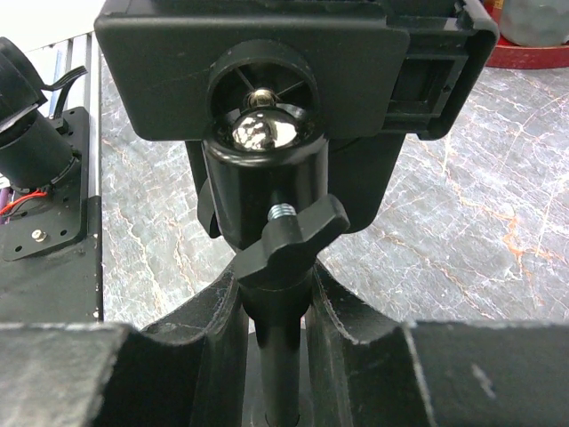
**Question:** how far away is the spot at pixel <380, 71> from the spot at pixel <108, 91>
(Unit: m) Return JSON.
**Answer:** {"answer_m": 0.447}

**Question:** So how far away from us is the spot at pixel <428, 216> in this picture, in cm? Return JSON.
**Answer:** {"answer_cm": 26.5}

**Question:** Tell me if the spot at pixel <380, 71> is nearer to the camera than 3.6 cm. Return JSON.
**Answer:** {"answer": false}

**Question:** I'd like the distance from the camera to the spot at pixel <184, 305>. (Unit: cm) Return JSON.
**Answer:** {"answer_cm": 9.2}

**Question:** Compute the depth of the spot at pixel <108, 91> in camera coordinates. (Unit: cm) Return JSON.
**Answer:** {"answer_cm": 43.8}

